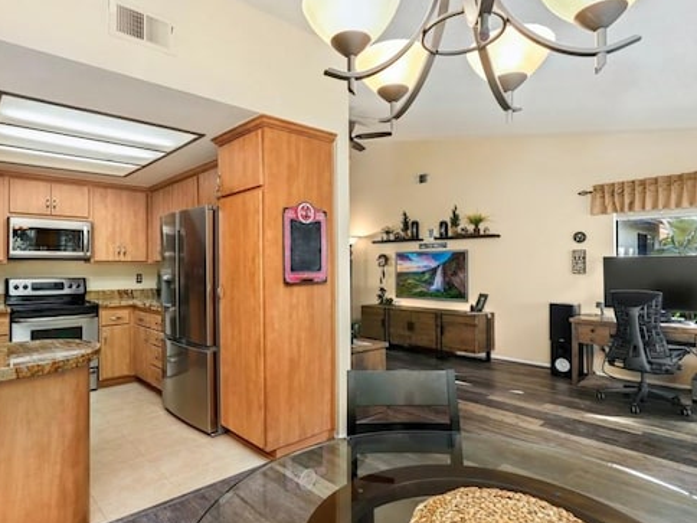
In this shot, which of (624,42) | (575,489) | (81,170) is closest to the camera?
(624,42)

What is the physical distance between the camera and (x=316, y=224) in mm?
2926

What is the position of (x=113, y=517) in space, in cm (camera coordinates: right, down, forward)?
(-124, 135, 204)

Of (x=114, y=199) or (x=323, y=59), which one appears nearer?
(x=323, y=59)

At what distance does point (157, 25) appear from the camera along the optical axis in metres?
2.05

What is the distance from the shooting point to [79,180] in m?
4.16

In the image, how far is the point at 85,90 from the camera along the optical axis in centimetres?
204

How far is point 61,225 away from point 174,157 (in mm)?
1696

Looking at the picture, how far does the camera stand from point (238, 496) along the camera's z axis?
56.5 inches

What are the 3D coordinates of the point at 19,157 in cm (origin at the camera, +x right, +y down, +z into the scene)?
(-292, -92, 335)

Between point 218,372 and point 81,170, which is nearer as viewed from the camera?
point 218,372

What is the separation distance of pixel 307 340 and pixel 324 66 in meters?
2.01

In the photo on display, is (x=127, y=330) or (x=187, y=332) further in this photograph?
(x=127, y=330)

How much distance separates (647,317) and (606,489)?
292 cm

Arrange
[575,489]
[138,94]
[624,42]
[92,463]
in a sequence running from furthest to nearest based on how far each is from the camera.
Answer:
[92,463] → [138,94] → [575,489] → [624,42]

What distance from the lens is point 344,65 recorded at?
3.14 meters

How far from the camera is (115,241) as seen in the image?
4475 mm

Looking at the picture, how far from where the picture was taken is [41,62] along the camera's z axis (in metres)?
1.75

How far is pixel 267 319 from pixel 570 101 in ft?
11.0

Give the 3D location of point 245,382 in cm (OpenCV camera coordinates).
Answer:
(-73, 84, 281)

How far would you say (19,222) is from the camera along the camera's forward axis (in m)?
3.75

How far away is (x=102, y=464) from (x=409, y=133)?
5.02 metres

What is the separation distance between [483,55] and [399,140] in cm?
513
